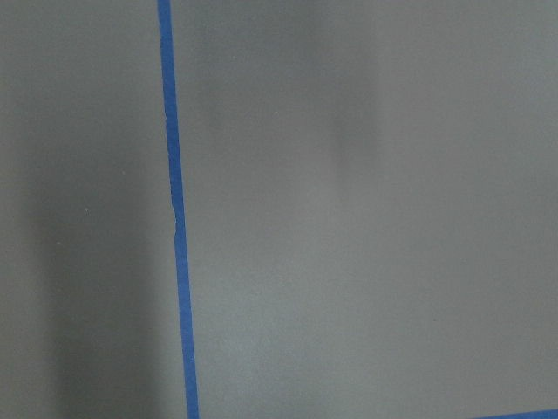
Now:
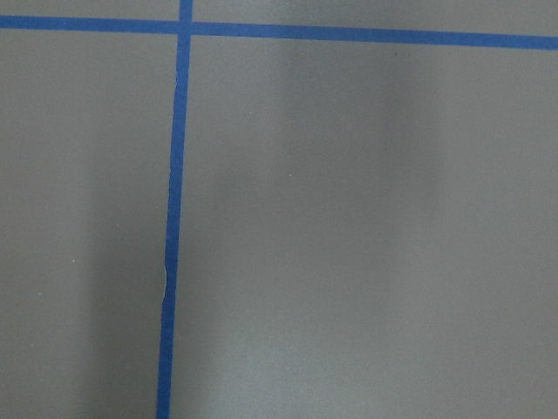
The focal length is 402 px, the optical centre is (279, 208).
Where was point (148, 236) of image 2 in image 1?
[154, 180]
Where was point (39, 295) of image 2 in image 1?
[59, 244]
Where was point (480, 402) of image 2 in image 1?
[450, 288]
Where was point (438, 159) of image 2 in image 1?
[403, 86]
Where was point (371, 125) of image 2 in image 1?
[343, 60]
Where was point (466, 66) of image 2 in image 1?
[422, 0]
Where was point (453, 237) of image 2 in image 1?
[420, 154]
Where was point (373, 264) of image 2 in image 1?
[354, 184]
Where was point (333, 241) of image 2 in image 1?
[319, 167]
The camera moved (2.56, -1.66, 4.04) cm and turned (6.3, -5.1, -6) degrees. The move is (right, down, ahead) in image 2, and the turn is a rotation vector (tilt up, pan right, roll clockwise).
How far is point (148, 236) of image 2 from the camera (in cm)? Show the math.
In image 1: (154, 180)
Lens distortion: small
Corrected for the turn = (154, 180) rotated by (-6.3, 5.1, 6) degrees = (194, 214)
Parallax in x = 194 − 148 = 46 px
Pixels from centre = 194 − 279 = -85 px
Depth = (focal length × move right − pixels from centre × move ahead) / parallax = (402 × 2.56 − (-85) × 4.04) / 46 = (1029.12 − (-343.4)) / 46 = 1372.52 / 46 = 29.8 cm
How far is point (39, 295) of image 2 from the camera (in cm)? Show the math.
In image 1: (59, 244)
Lens distortion: small
Corrected for the turn = (59, 244) rotated by (-6.3, 5.1, 6) degrees = (96, 266)
Parallax in x = 96 − 39 = 57 px
Pixels from centre = 96 − 279 = -183 px
Depth = (focal length × move right − pixels from centre × move ahead) / parallax = (402 × 2.56 − (-183) × 4.04) / 57 = (1029.12 − (-739.32)) / 57 = 1768.44 / 57 = 31.0 cm
